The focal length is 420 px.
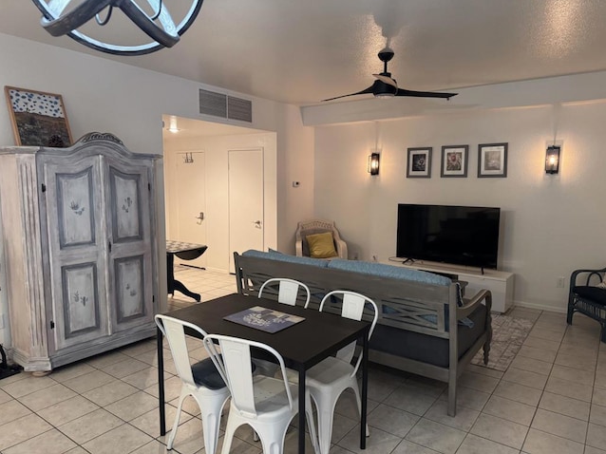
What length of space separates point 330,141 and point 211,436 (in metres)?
5.25

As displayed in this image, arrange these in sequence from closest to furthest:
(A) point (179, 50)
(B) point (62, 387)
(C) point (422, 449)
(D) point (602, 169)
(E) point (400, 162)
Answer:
(C) point (422, 449)
(B) point (62, 387)
(A) point (179, 50)
(D) point (602, 169)
(E) point (400, 162)

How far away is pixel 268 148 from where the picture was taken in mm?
6312

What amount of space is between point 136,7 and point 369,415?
105 inches

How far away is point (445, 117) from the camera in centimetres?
566

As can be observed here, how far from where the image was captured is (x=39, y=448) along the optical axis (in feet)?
8.07

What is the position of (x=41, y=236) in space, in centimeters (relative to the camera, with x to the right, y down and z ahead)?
(-199, 8, 321)

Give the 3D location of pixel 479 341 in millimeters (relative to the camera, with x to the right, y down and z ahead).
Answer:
(1374, 892, 3285)

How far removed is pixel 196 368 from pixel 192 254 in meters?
2.64

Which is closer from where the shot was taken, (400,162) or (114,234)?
(114,234)

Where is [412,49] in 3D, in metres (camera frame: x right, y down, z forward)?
(0.96, -1.55, 3.68)

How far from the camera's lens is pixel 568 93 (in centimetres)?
461

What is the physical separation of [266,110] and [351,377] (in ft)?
14.4

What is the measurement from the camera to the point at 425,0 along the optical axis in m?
2.69

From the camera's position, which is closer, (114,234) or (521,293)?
(114,234)

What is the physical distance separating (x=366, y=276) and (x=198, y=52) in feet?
8.23

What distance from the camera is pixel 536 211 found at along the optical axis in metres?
5.16

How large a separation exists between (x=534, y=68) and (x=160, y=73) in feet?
12.8

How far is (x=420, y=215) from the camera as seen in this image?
5762 millimetres

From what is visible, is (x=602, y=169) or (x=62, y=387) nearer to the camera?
(x=62, y=387)

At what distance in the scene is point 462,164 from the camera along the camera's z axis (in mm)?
5598

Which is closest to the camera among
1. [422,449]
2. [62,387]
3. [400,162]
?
[422,449]

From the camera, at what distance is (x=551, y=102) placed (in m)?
4.71
